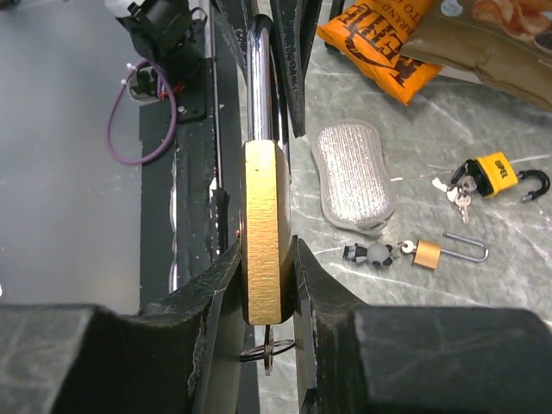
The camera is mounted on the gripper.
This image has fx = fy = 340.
what is distance of the point at (526, 34) to the camera
(in inches)

16.0 inches

At what distance from the camera does the point at (310, 240) appear? (in inches)

17.4 inches

Compute the depth of the point at (22, 31) in camera coordinates. (in inches)

26.8 inches

Report the depth value at the point at (21, 196). (in inches)

21.7 inches

